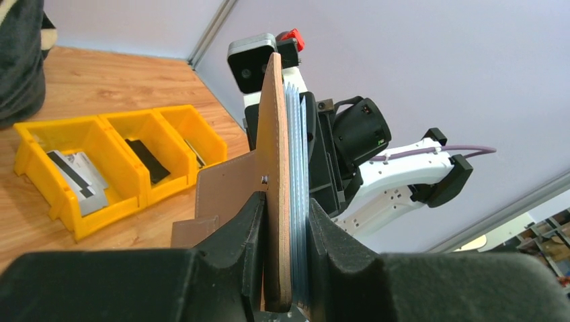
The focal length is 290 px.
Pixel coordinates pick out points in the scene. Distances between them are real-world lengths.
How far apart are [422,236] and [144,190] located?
30.07 inches

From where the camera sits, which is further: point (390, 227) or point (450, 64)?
point (390, 227)

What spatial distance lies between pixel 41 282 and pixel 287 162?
0.094 meters

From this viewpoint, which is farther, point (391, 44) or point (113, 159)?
point (391, 44)

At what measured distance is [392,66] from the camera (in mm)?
800

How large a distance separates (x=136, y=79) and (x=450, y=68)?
2.693 ft

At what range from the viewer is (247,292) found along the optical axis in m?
0.081

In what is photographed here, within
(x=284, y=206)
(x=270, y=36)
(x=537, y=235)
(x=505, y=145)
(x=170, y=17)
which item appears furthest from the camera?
(x=537, y=235)

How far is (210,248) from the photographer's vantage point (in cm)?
8.1

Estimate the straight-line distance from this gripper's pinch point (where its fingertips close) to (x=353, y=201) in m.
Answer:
0.262

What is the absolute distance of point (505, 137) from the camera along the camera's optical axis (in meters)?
0.719

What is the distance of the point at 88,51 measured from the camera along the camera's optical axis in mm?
713

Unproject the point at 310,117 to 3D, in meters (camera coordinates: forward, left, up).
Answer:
(0.225, -0.016, 0.036)

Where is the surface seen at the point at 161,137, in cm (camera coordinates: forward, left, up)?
(61.0, 27.1, 5.6)

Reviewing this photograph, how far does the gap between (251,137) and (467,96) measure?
71.4 cm

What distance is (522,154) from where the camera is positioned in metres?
0.712

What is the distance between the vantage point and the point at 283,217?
0.374 ft

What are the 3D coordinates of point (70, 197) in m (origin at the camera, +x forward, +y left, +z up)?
(0.390, 0.298, -0.046)

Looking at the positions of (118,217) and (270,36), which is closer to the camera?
(270,36)

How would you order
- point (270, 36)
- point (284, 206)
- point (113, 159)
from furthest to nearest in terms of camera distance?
point (113, 159) > point (270, 36) > point (284, 206)

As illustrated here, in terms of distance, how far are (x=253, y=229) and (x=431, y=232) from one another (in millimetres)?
884

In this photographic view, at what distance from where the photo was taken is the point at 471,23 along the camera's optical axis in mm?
699

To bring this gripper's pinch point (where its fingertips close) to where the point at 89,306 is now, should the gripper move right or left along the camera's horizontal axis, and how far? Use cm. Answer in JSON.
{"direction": "left", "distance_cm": 2.1}

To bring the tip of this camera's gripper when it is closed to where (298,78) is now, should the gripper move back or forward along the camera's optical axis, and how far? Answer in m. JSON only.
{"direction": "forward", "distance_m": 0.113}

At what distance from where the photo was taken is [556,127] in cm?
67.3

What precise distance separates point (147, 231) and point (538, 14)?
3.077 ft

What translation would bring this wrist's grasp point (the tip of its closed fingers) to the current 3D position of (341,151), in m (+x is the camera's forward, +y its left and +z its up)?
(0.159, -0.055, 0.031)
